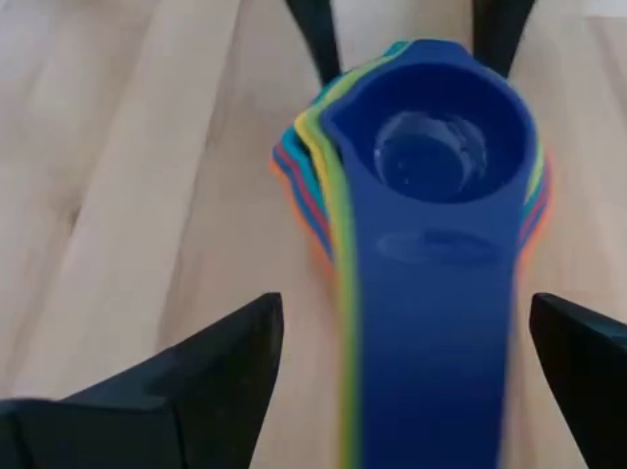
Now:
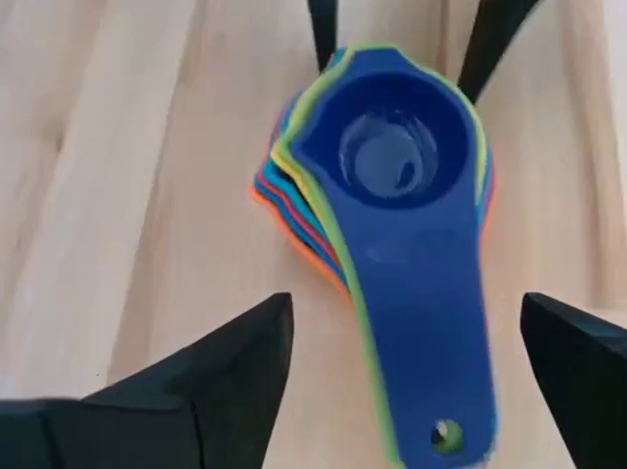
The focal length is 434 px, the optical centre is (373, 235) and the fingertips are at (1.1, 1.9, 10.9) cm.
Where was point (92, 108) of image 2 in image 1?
[113, 178]
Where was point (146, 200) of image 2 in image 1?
[169, 272]
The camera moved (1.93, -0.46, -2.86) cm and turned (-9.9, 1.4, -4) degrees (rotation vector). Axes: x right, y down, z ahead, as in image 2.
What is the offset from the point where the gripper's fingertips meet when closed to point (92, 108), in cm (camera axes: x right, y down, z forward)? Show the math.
Same point in image 1: (113, 178)
Lens distortion: small
Without the rotation = (113, 178) rotated by (9.9, -1.4, 4) degrees = (94, 78)
Parallax in y = 78 - 108 = -30 px
Pixels from centre = 78 - 235 = -157 px
Depth = (focal length * move down - pixels from centre * move ahead) / parallax = (434 * (-0.46) - (-157) * (-2.86)) / (-30) = (-199.64 - 449.02) / (-30) = -648.66 / (-30) = 21.6 cm
Right of the camera = (x - centre x) * depth / focal length = (92 - 373) * 21.6 / 434 = -14.0 cm
Down from the camera = (y - centre y) * depth / focal length = (108 - 235) * 21.6 / 434 = -6.3 cm
From the fingertips = (right, down, depth) - fingertips = (-14.0, -6.3, 21.6) - (1.1, 1.9, 10.9) = (-15.1, -8.2, 10.7) cm
Would the fingertips close on that exact spot? no
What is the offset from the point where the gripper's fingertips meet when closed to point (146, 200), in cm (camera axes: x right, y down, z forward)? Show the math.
Same point in image 1: (169, 272)
Lens distortion: small
Without the rotation = (169, 272) rotated by (9.9, -1.4, 4) degrees = (156, 182)
Parallax in y = 182 - 200 = -18 px
Pixels from centre = 182 - 235 = -53 px
Depth = (focal length * move down - pixels from centre * move ahead) / parallax = (434 * (-0.46) - (-53) * (-2.86)) / (-18) = (-199.64 - 151.58) / (-18) = -351.22 / (-18) = 19.5 cm
Right of the camera = (x - centre x) * depth / focal length = (146 - 373) * 19.5 / 434 = -10.2 cm
Down from the camera = (y - centre y) * depth / focal length = (200 - 235) * 19.5 / 434 = -1.6 cm
From the fingertips = (right, down, depth) - fingertips = (-10.2, -1.6, 19.5) - (1.1, 1.9, 10.9) = (-11.3, -3.5, 8.6) cm
Would the fingertips close on that exact spot? no
